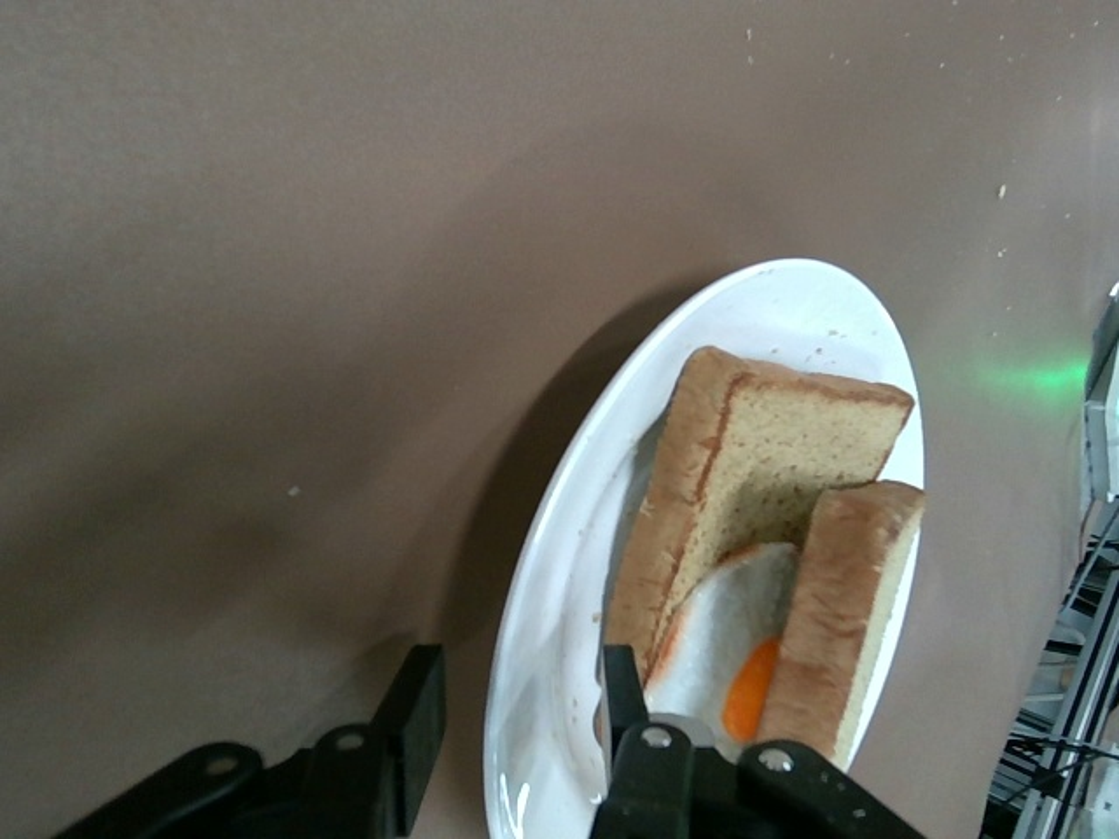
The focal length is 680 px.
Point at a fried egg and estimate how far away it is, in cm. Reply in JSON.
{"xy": [712, 668], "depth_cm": 19.5}
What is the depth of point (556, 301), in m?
0.18
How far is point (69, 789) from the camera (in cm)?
12.1
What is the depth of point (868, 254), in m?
0.29
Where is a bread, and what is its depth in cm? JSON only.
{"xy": [864, 528], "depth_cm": 18.6}
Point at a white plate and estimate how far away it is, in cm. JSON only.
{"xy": [798, 313], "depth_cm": 20.9}
